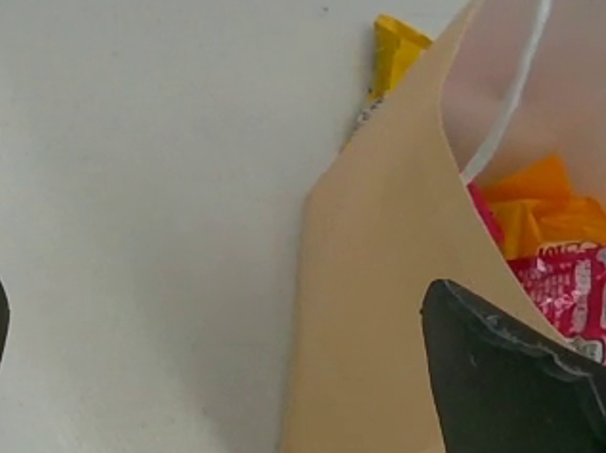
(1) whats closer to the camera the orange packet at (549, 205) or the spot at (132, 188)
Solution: The orange packet at (549, 205).
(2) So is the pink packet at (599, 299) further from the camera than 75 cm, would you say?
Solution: No.
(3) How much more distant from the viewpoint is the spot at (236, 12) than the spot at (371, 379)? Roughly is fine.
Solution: 25 cm.
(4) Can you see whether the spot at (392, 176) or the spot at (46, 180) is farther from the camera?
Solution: The spot at (46, 180).
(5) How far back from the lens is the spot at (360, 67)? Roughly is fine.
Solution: 60 cm.
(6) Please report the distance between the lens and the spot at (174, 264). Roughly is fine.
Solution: 48 cm.
